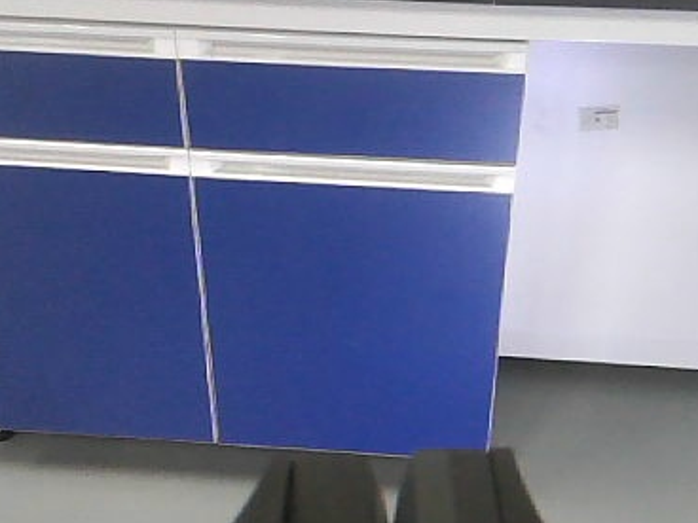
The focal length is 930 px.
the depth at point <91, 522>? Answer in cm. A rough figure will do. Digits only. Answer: 131
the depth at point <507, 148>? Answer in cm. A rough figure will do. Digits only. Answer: 107
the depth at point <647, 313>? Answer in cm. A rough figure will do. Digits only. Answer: 153
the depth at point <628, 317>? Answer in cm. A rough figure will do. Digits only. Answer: 154
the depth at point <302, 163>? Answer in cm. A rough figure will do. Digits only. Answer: 111
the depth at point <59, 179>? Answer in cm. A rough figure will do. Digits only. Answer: 116
